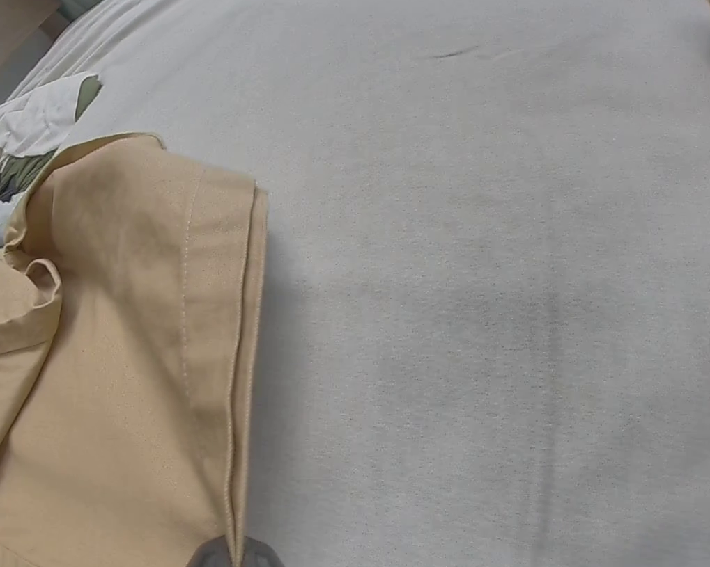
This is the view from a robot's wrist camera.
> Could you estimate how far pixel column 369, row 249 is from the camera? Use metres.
0.146
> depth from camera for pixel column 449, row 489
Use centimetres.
9.9
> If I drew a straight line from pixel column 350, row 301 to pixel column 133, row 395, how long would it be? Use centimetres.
9.6
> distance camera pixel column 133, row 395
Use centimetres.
12.3
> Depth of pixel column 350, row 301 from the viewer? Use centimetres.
13.7
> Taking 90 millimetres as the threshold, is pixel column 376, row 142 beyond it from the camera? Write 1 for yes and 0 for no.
1
